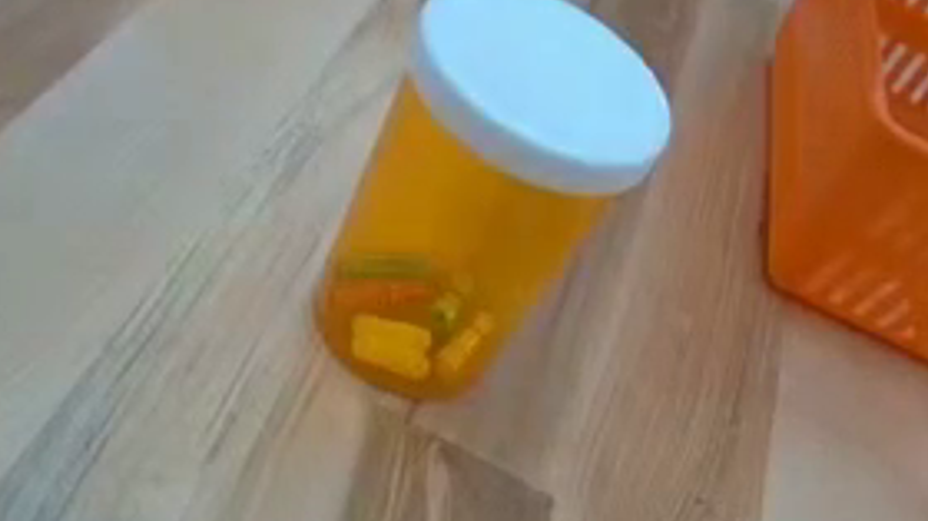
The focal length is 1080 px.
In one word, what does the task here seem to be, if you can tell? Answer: Unclear
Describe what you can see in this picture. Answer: A see-through orange container with a white lid stands on a wood-look surface, with a few small colourful pieces at the bottom of it. Part of an orange basket with slots in its side shows at the right edge. The image is rather blurry.
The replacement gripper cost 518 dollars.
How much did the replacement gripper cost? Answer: The replacement gripper cost 518 dollars.
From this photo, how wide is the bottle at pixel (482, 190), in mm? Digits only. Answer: 39
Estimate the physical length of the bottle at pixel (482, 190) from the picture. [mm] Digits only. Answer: 76
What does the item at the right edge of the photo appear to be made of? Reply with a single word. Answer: Plastic
